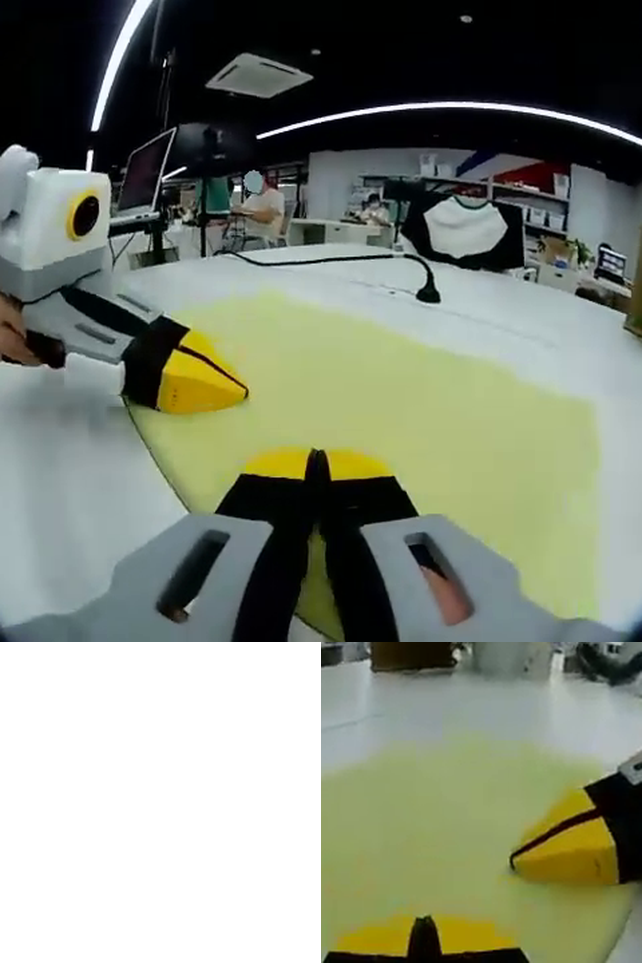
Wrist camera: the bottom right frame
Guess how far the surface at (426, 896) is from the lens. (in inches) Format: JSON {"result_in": 5.7}
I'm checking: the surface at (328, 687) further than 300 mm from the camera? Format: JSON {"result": true}
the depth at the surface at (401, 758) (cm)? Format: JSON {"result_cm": 27.8}
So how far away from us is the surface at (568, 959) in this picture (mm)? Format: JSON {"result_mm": 119}
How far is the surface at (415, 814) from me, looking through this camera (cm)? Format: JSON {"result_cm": 20.1}
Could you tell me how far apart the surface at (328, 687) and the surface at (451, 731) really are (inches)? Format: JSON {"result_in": 15.5}
